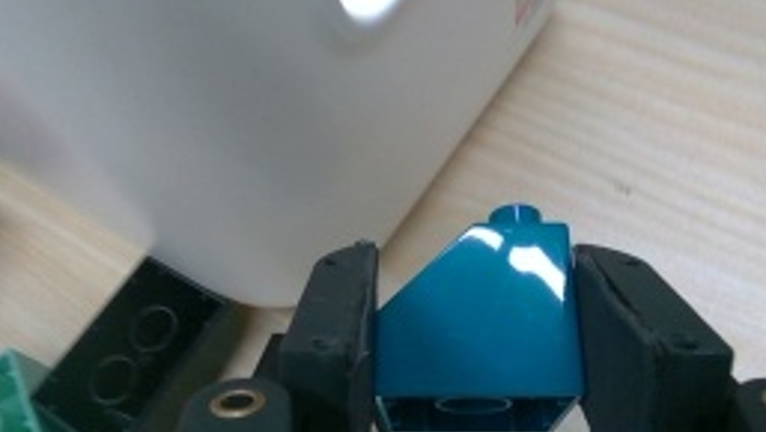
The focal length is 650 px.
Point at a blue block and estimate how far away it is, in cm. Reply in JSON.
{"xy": [478, 353], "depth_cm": 9.8}
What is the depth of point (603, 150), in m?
0.207
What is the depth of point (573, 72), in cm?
22.4
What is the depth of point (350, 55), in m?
0.122
